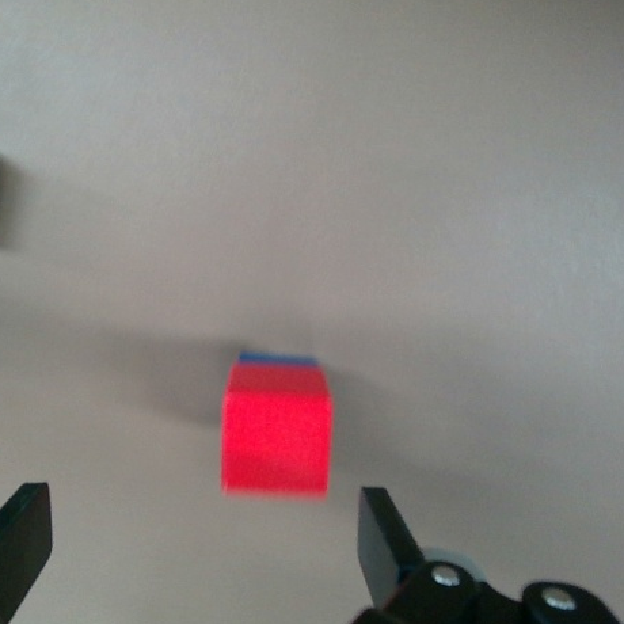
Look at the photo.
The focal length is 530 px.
**Is the red block within a radius of 51 millimeters around the gripper fingertips? Answer in JSON.**
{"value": false}

